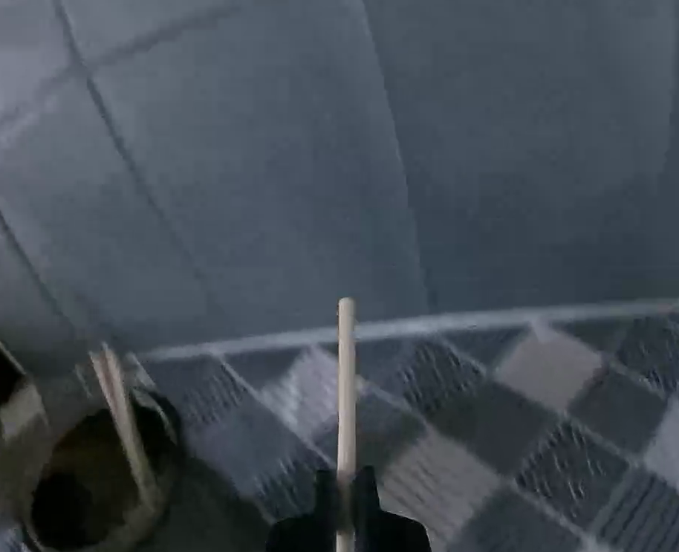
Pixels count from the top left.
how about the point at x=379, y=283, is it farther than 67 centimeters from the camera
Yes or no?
no
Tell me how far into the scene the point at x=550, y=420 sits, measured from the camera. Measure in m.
around 0.319 meters
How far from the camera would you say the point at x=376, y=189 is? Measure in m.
around 0.346 meters
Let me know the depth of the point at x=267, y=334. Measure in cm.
around 46.1 centimeters
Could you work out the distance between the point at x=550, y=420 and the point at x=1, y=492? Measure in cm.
around 54.2 centimeters
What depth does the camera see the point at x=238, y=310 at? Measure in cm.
around 44.5 centimeters
